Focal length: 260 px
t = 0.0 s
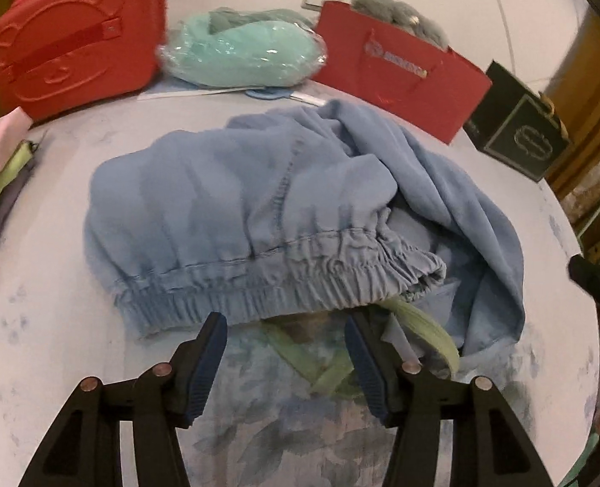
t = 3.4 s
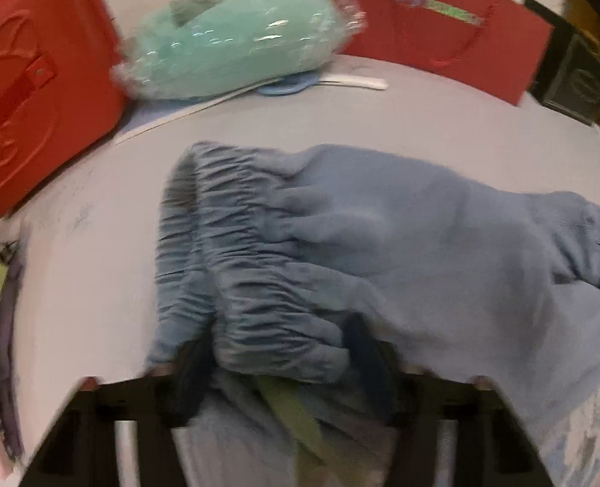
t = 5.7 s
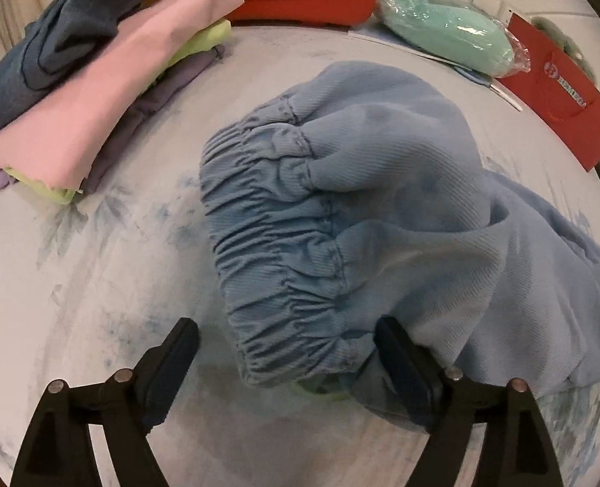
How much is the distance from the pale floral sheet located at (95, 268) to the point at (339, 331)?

Somewhere around 168 millimetres.

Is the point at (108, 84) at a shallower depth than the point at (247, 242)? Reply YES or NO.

NO

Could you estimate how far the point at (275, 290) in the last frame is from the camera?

Roughly 91 millimetres from the viewpoint.

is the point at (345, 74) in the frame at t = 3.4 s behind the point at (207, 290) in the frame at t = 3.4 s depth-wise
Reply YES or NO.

YES

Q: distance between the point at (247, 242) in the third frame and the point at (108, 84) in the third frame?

Approximately 171 millimetres.

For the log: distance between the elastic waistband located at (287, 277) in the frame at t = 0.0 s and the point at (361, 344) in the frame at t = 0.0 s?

They're about 57 millimetres apart.

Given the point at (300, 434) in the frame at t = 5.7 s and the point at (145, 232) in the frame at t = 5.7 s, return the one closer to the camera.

The point at (300, 434) in the frame at t = 5.7 s, it seems.

